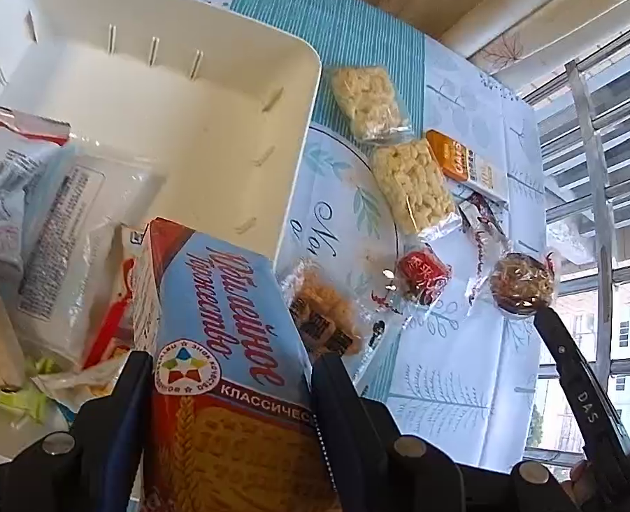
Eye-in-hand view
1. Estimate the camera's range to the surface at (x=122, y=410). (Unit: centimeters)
about 8.7 cm
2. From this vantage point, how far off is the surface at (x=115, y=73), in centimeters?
about 30.9 cm
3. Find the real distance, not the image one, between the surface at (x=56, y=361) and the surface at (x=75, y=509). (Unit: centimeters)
about 22.2 cm
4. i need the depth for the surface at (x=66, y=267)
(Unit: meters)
about 0.243 m
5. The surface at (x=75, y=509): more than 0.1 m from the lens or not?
no
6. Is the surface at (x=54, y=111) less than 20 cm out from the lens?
no
